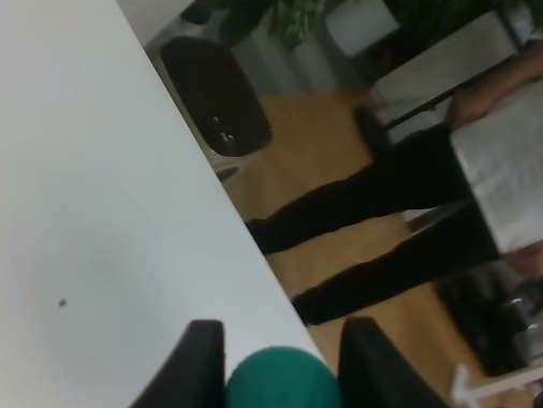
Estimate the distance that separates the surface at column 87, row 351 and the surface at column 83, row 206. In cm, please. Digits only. 12.6
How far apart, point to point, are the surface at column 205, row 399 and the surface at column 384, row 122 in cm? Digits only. 315.7
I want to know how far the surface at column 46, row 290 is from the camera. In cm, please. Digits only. 46.4
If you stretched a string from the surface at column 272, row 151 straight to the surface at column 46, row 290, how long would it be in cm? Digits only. 167.7
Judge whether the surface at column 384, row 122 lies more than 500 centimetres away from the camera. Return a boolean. false
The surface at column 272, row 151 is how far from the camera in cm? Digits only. 211.7
